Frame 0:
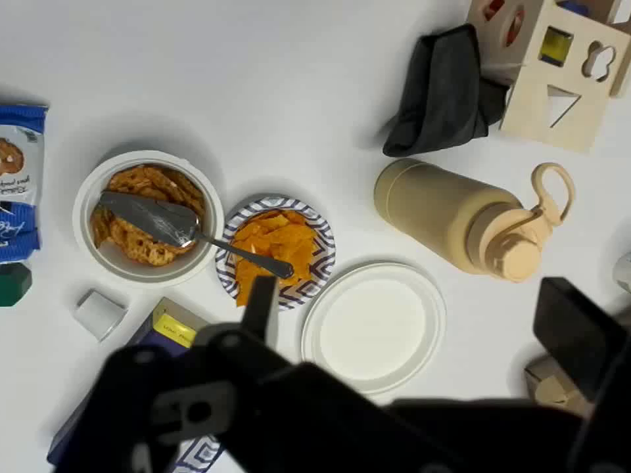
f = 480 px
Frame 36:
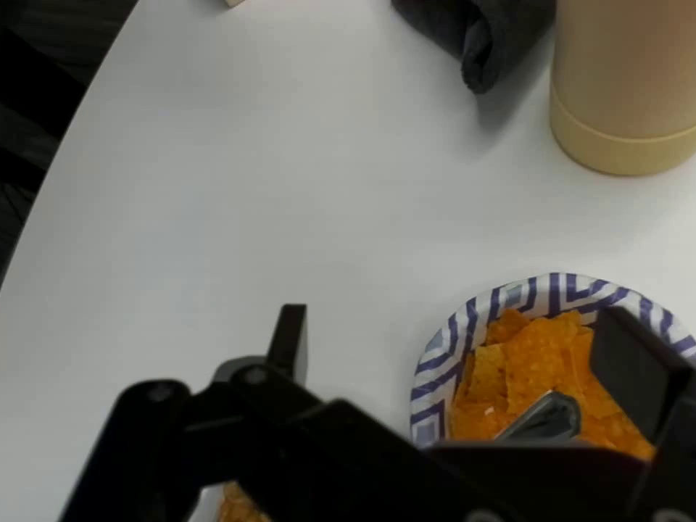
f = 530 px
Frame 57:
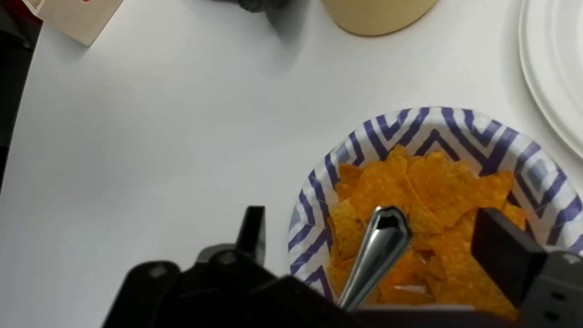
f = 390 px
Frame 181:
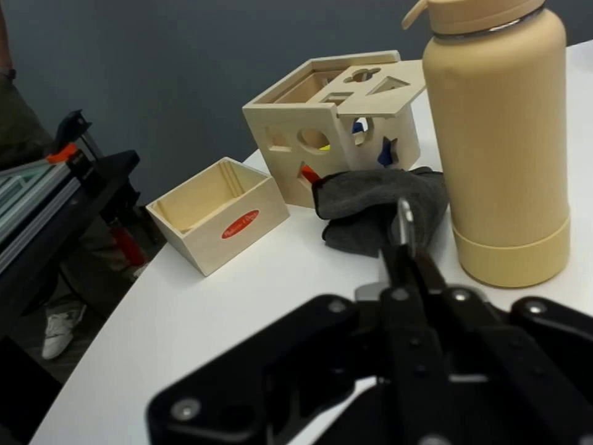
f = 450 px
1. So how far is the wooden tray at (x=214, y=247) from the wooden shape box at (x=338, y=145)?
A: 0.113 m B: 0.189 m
B
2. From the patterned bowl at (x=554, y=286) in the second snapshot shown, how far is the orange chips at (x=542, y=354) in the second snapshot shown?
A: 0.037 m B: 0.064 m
A
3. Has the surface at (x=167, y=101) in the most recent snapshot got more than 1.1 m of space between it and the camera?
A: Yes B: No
A
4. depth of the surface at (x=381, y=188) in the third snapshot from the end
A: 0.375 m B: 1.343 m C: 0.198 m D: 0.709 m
A
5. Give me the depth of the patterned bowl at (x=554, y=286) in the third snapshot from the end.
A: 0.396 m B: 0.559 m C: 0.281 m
C
